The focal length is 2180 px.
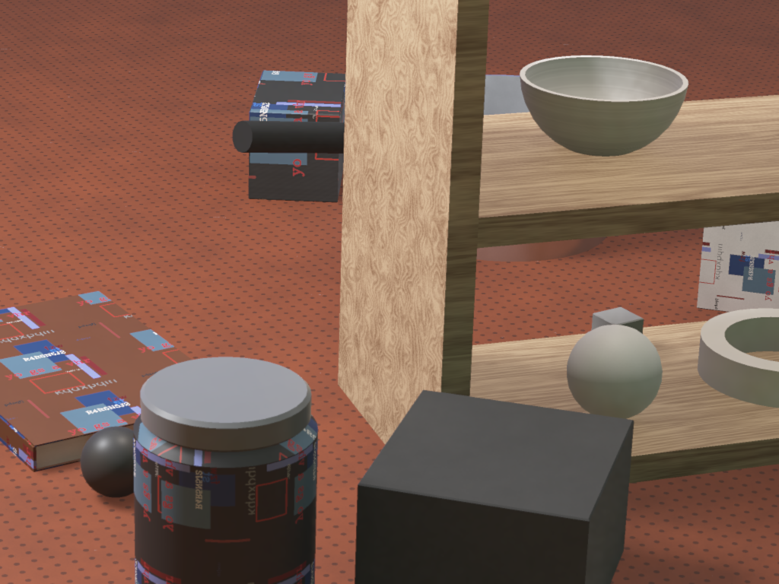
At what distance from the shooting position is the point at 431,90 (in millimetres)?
1170

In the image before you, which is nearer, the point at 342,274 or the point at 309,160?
the point at 342,274

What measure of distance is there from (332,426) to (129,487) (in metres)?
0.159

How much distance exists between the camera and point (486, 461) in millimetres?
1103

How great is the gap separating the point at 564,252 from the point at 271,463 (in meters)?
0.645

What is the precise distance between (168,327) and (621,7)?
3.344 feet

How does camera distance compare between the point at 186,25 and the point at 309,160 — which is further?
the point at 186,25

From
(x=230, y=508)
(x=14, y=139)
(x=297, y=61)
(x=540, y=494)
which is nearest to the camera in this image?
(x=230, y=508)

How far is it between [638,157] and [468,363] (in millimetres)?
176

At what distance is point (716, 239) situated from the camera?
4.936ft

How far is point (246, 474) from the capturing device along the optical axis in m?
0.999

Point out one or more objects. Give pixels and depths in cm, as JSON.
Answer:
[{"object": "ball", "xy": [109, 461], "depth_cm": 120.3}, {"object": "bowl", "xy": [598, 116], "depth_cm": 124.3}]

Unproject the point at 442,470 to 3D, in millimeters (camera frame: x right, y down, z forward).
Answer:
(26, 89, 1092)

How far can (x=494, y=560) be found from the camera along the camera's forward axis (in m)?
1.069

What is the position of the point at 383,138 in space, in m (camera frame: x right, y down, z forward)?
(-0.004, -0.088, 1.255)

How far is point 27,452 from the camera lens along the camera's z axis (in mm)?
1255

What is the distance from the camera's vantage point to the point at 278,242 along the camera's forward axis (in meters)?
1.623

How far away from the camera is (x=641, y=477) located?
49.82 inches
